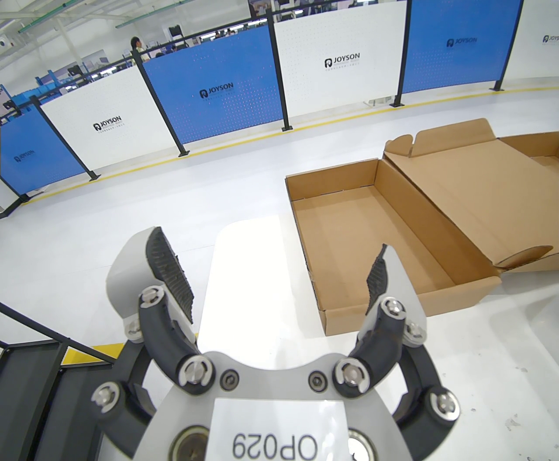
From this vantage point, how far off is the spot at pixel column 357, row 95, in meters? Tell me briefly.
Answer: It's 2.57 m away.
Which is closer: the spot at pixel column 368, row 118, the spot at pixel column 79, row 326? Tell me briefly.
Answer: That would be the spot at pixel column 79, row 326.
Could you estimate how far the spot at pixel column 154, row 64 is from the camera, in meters? Tell me briefly.
Answer: About 2.21 m from the camera.
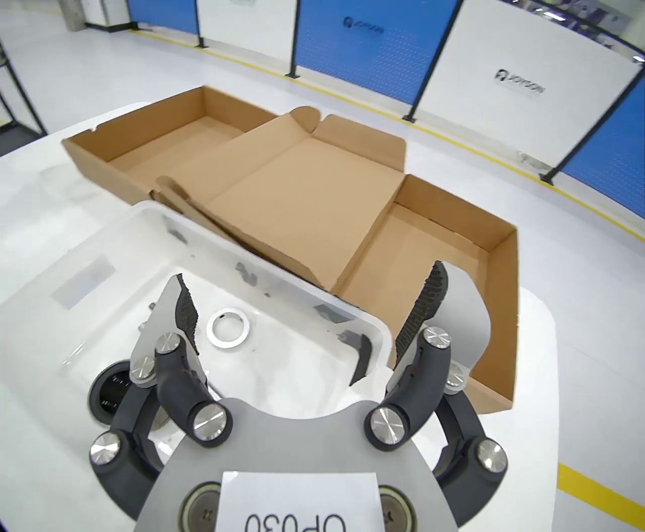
From this vantage point, how far off is the spot at pixel column 249, row 526, in meters? Tell me briefly.
Answer: It's 0.04 m away.
Which is closer: the spot at pixel column 73, row 117, the spot at pixel column 468, row 340? Tell me briefly.
Answer: That would be the spot at pixel column 468, row 340.
Could you estimate how far the spot at pixel column 203, row 228 is from the camera, in meters? Tell me briefly.
Answer: About 0.27 m from the camera.
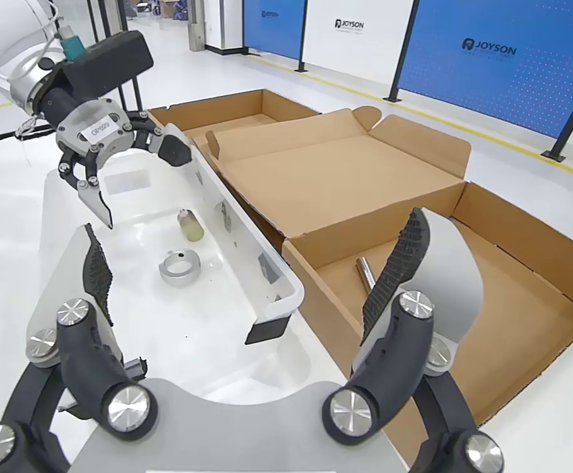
From this vantage point, how far off is the spot at pixel column 403, row 320, in meters? Tell me briefly.
Answer: It's 0.08 m away.
Which is closer: the spot at pixel column 492, row 278, the spot at pixel column 355, row 40? Tell me briefly.
Answer: That would be the spot at pixel column 492, row 278.
Could you estimate how far the spot at pixel column 0, row 277 is from the camera, in meters? Tell me briefly.
Answer: About 0.34 m from the camera.
